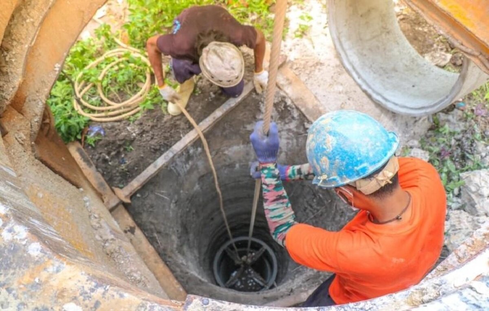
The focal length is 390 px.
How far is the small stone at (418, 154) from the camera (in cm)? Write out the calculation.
Edge pixels: (410, 150), (429, 157)
Real size ≈ 20.1 cm
Apparent size = sqrt((429 - 410)^2 + (157 - 150)^2) = 20 px
Depth = focal length * real size / apparent size = 390 * 20.1 / 20 = 392.0 cm
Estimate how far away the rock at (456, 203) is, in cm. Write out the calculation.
Edge pixels: (447, 203), (463, 203)
Real size ≈ 13.4 cm
Apparent size = 463 - 447 = 16 px
Depth = focal length * real size / apparent size = 390 * 13.4 / 16 = 326.6 cm
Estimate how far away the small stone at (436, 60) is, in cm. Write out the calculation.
Edge pixels: (424, 54), (449, 61)
Real size ≈ 29.9 cm
Apparent size = sqrt((449 - 424)^2 + (61 - 54)^2) = 26 px
Depth = focal length * real size / apparent size = 390 * 29.9 / 26 = 448.5 cm
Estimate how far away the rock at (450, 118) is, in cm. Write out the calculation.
Edge pixels: (438, 123), (467, 123)
Real size ≈ 29.4 cm
Apparent size = 467 - 438 = 29 px
Depth = focal length * real size / apparent size = 390 * 29.4 / 29 = 395.4 cm
